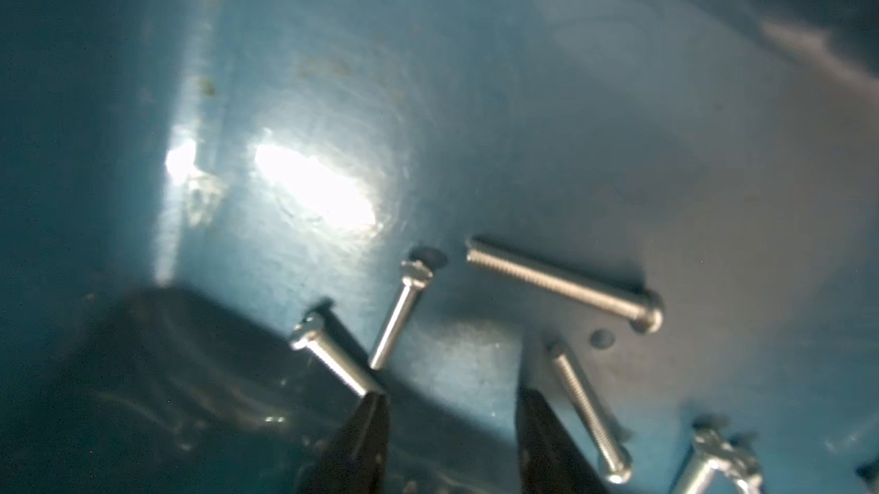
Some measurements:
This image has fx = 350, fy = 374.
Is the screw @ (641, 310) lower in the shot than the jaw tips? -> No.
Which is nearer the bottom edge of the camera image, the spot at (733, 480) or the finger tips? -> The spot at (733, 480) is closer to the bottom edge than the finger tips.
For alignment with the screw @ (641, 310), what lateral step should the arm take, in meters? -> About 0.043 m to the right, I think.
